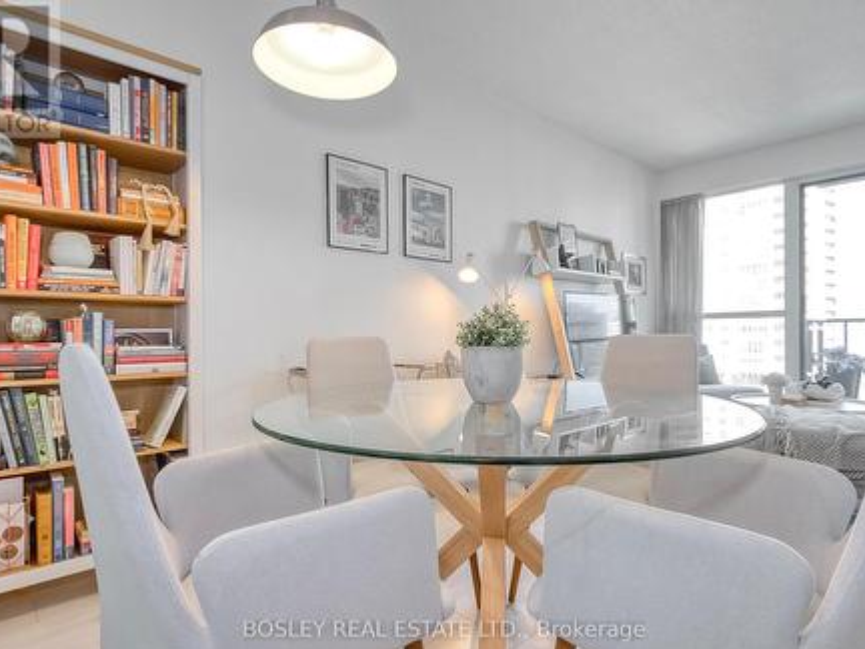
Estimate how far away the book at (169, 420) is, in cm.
215.8
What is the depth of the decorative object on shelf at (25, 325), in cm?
185.1
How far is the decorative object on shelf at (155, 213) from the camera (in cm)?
212.0
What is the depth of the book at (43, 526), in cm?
182.3
